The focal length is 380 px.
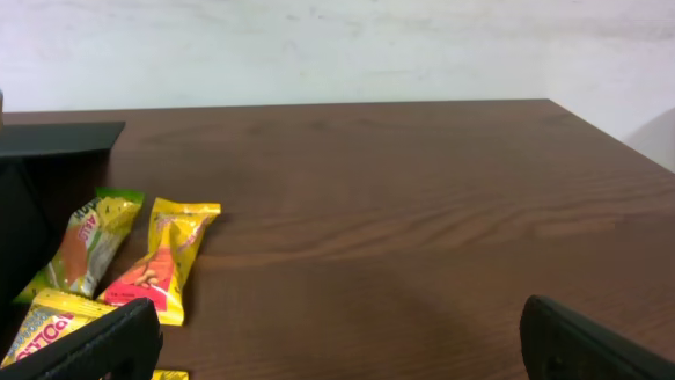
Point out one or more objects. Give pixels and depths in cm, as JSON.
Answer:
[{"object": "snack packets", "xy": [164, 261], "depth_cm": 27.9}, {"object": "plain pale wall", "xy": [315, 41], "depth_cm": 56.2}]

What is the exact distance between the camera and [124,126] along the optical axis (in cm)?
51.5

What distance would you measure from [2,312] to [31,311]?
0.034 meters

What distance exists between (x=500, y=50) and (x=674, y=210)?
33.9cm

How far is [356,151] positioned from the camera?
1.635ft

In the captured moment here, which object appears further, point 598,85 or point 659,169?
point 598,85

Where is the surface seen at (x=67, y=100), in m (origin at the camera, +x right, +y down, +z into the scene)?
(-0.397, -0.132, 0.543)

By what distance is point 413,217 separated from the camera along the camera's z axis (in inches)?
15.42

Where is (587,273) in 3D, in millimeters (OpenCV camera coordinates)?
(226, 76, 340)

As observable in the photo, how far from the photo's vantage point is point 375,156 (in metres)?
0.490

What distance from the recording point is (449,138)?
547mm

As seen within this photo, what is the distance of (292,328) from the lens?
0.275 meters

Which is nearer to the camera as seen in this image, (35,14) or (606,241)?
(606,241)

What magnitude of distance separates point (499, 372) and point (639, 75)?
2.333 feet

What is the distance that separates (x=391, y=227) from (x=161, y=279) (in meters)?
0.212

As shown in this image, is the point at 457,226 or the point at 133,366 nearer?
the point at 133,366

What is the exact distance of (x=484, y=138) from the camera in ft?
1.819

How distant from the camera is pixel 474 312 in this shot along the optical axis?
0.976 ft
